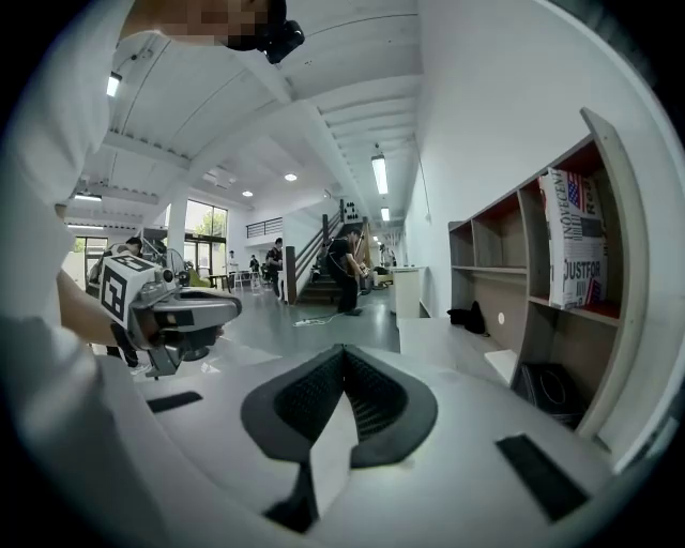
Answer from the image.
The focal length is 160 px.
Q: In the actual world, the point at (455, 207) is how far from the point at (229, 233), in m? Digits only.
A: 5.65
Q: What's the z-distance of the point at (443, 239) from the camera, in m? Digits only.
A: 1.39
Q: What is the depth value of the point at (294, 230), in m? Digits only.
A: 3.70
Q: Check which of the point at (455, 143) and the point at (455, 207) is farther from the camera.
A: point at (455, 207)
